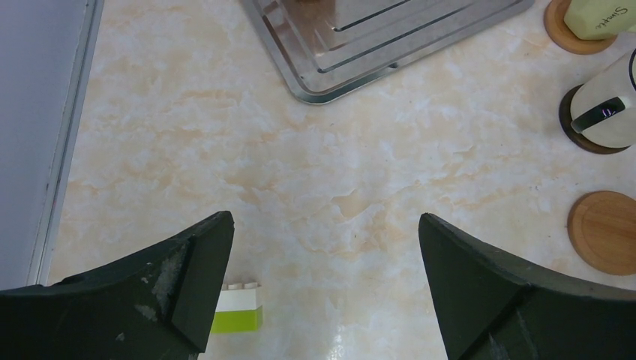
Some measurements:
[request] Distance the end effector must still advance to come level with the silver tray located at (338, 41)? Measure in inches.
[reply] The silver tray located at (338, 41) is 12.4 inches ahead.
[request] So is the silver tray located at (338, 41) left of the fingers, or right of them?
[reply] I'd say right.
